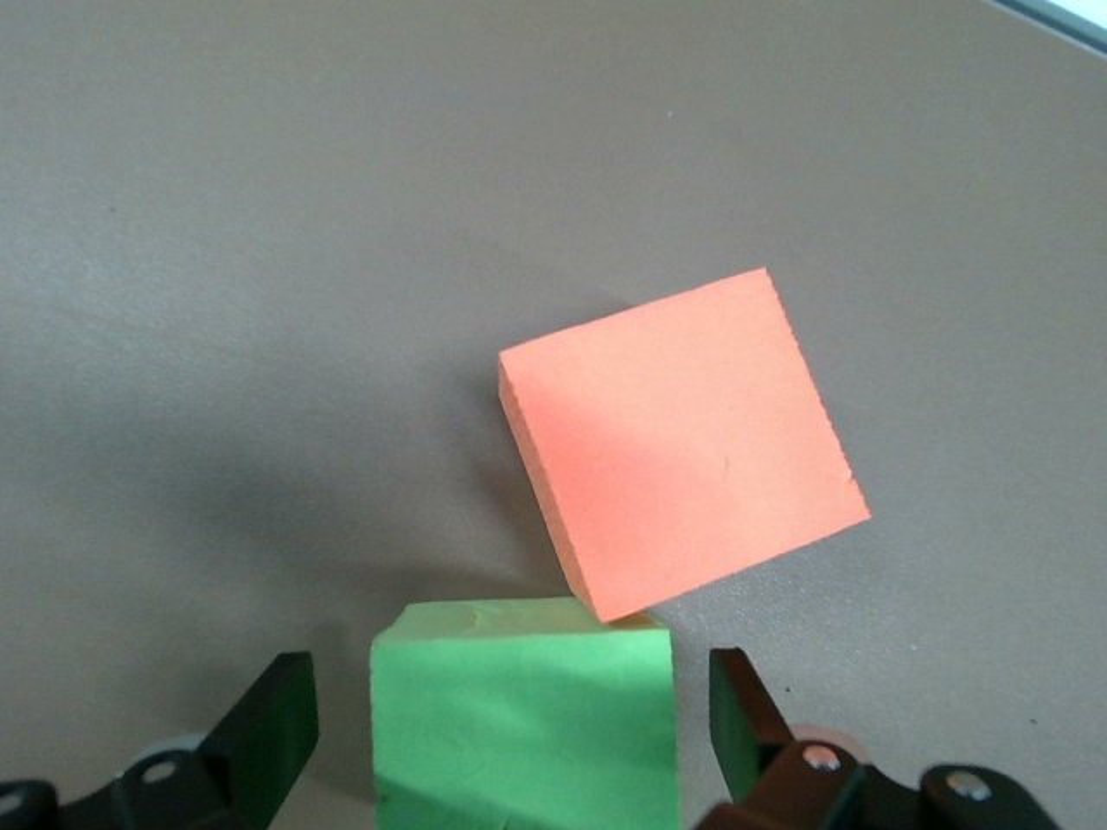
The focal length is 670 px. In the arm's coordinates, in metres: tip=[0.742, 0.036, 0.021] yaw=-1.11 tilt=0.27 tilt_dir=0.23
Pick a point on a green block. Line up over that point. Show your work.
Green block: at (518, 701)
Spot straight below the gripper: (513, 661)
Gap right in the image ~ 0.001 m
Gap up in the image ~ 0.000 m
Image right, in the arm's axes = (cos(yaw), sin(yaw)) = (cos(-1.11), sin(-1.11)) = (0.445, -0.896)
Image up, in the arm's axes = (-sin(yaw), cos(yaw)) = (0.896, 0.445)
Move = gap right * image right + gap up * image up = 0.001 * (0.445, -0.896) + 0.000 * (0.896, 0.445) = (0.000, -0.001) m
Goal = tip + move = (0.742, 0.036) + (0.000, -0.001) = (0.742, 0.035) m
Length of the move = sqrt(0.000**2 + (-0.001)**2) = 0.001 m
Lined up already (within 0.02 m)? 0.001 < 0.02, so yes
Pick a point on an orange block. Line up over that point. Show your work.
Orange block: at (684, 443)
Spot straight below the gripper: (513, 661)
Gap right in the image ~ 0.036 m
Gap up in the image ~ 0.049 m
Image right, in the arm's axes = (cos(yaw), sin(yaw)) = (cos(-1.11), sin(-1.11)) = (0.445, -0.896)
Image up, in the arm's axes = (-sin(yaw), cos(yaw)) = (0.896, 0.445)
Move = gap right * image right + gap up * image up = 0.036 * (0.445, -0.896) + 0.049 * (0.896, 0.445) = (0.060, -0.010) m
Goal = tip + move = (0.742, 0.036) + (0.060, -0.010) = (0.802, 0.026) m
Length of the move = sqrt(0.060**2 + (-0.010)**2) = 0.061 m
Lined up already (within 0.02 m)? 0.061 >= 0.02, so no
